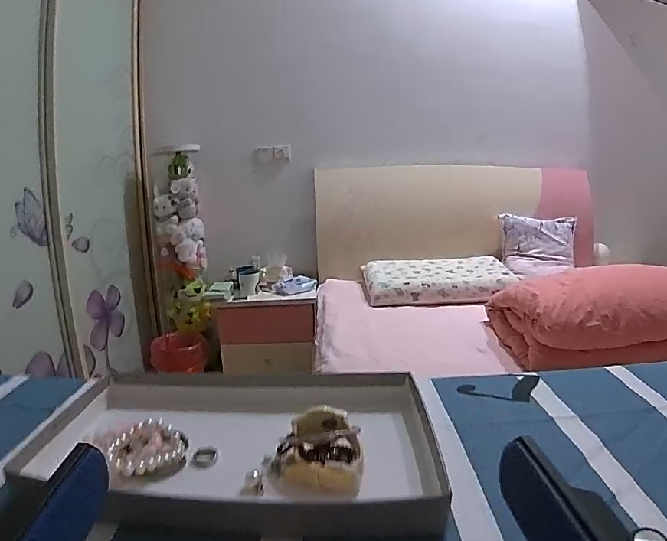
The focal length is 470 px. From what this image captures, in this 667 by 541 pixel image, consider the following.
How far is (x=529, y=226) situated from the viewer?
2195 mm

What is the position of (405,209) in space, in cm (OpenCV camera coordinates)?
(35.3, -30.2, 229.6)

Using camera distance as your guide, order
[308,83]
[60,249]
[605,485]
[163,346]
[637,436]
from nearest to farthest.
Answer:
[605,485] → [637,436] → [60,249] → [163,346] → [308,83]

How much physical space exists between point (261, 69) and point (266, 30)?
21.8cm

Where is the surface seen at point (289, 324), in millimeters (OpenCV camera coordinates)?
(-193, 239, 2080)

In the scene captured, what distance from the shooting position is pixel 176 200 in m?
2.14

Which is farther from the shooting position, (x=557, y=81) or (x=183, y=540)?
(x=557, y=81)

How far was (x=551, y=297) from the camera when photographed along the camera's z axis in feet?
4.05

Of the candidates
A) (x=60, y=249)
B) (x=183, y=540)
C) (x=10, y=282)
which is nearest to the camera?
(x=183, y=540)

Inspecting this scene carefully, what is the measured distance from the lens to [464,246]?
2.30 metres

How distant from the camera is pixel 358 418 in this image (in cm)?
43.7

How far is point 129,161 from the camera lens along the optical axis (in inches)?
85.68

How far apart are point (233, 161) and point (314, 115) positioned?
1.533 feet

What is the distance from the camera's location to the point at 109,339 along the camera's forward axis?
186.6 cm

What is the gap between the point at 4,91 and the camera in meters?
1.17

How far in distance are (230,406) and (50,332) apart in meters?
1.33

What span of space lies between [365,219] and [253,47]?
1.07 meters

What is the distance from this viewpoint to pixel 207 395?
1.520 feet

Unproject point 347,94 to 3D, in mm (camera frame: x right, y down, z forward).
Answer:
(77, -892, 2282)

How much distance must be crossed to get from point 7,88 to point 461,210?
6.659 ft

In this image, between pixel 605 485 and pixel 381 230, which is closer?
pixel 605 485

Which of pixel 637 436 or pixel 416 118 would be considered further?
pixel 416 118

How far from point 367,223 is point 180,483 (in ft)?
6.67
